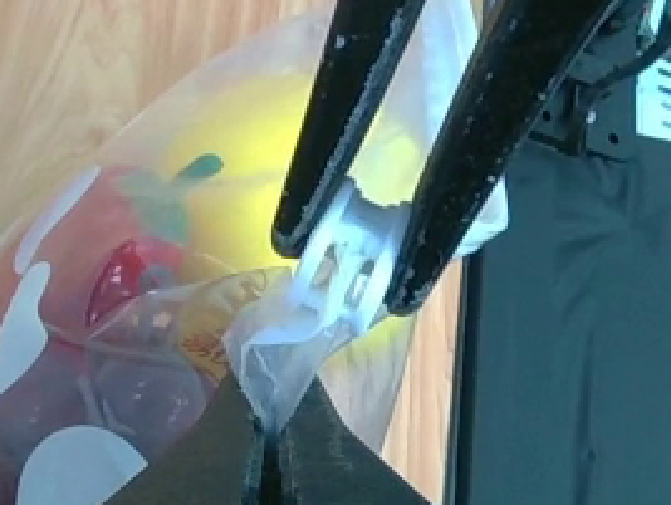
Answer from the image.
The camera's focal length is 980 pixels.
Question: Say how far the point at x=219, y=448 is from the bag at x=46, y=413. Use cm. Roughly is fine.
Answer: 7 centimeters.

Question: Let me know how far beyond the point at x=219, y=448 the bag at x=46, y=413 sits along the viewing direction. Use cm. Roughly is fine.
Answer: 6 centimeters.

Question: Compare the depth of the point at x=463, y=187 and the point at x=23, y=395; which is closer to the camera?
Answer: The point at x=463, y=187.

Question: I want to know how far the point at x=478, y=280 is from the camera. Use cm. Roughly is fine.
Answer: 44 centimeters.

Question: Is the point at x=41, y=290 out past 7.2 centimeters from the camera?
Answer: Yes.

